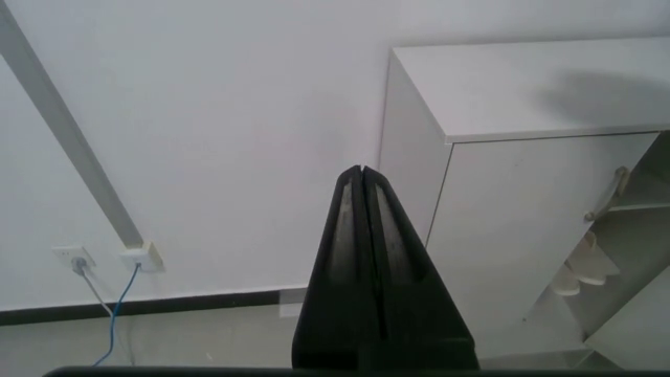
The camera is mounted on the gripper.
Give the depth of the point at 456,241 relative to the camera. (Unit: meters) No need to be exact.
0.47 m
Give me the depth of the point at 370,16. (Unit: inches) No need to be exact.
21 in
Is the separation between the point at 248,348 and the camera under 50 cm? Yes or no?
no
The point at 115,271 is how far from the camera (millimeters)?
896 mm
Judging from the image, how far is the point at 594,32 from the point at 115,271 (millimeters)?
1172 mm
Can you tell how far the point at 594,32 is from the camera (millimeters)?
592 mm
